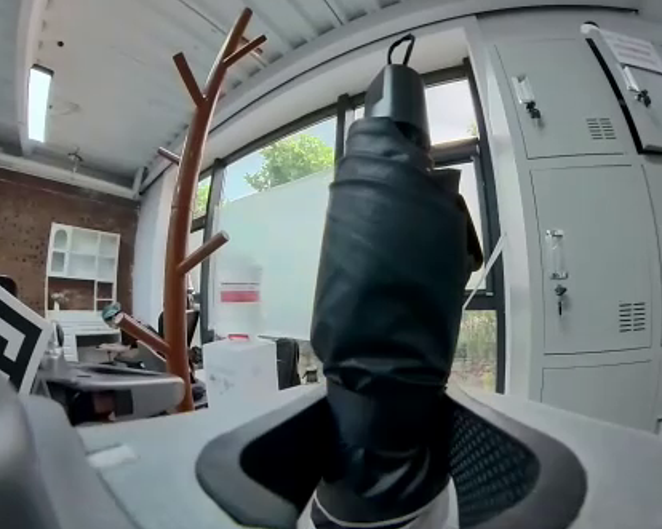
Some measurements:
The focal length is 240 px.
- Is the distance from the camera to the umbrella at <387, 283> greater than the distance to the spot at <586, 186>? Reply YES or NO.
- NO
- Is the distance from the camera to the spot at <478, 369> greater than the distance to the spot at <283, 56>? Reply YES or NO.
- NO
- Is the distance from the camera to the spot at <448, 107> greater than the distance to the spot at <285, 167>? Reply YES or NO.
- NO
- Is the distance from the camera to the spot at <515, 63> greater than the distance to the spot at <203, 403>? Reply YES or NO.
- NO
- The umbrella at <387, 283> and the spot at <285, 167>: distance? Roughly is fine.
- It comes to 2.13 metres.
